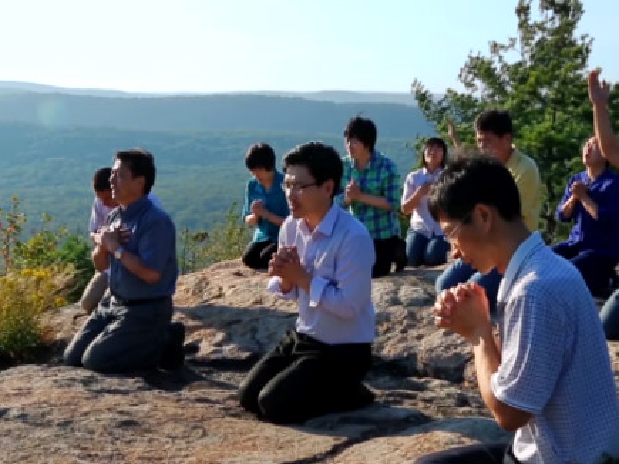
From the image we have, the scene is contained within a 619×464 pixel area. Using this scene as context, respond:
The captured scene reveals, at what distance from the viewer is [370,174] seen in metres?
7.92

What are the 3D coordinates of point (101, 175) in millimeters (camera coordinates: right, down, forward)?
(-1616, -437, 7819)

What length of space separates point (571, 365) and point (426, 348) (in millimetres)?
3527

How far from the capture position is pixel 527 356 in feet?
9.16

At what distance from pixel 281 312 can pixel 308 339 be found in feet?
6.65

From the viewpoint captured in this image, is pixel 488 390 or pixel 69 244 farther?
pixel 69 244

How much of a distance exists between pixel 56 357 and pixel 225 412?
2228 mm

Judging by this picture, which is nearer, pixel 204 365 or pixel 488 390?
pixel 488 390

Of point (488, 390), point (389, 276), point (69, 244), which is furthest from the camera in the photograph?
point (69, 244)

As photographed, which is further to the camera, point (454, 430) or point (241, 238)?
point (241, 238)

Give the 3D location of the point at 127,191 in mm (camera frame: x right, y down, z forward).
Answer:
(-1135, -253, 6266)

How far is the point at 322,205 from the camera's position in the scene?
16.5 ft

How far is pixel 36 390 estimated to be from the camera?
214 inches

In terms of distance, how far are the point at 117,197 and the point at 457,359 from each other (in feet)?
7.64

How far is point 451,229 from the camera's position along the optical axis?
293 centimetres

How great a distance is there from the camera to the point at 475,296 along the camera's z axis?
299 cm

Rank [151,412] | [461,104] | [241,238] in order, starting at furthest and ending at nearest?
[461,104] > [241,238] > [151,412]

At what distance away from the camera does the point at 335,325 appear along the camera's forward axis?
5000mm

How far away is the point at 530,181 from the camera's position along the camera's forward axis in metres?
6.80

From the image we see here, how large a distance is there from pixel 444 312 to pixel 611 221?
3.68 meters

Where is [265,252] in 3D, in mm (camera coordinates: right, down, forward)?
(-361, 169, 8265)

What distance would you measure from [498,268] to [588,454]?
0.58m

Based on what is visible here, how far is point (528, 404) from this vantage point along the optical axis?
111 inches
